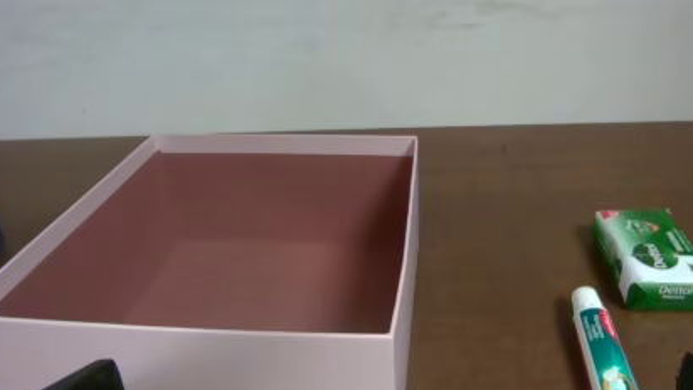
So how far away from us is the spot at (x=586, y=377) in this picture?
A: 13.2 centimeters B: 19.9 centimeters C: 30.0 centimeters D: 45.2 centimeters
C
Find the distance between the spot at (x=211, y=385) and the camera.
A: 23.9 centimeters B: 53.8 centimeters C: 35.9 centimeters
A
The spot at (x=169, y=26): less than 130 centimeters from camera?
A: No B: Yes
B
State how much farther from the camera the spot at (x=201, y=308) is than the spot at (x=567, y=379).
A: 5.3 centimeters B: 7.7 centimeters
B
